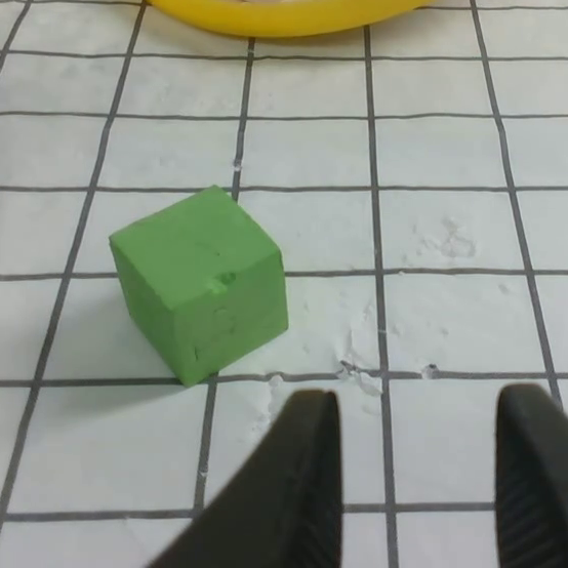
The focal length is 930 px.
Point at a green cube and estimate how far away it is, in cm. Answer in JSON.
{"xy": [197, 256], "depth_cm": 24.6}
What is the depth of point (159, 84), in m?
0.36
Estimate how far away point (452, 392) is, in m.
0.26
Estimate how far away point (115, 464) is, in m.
0.24
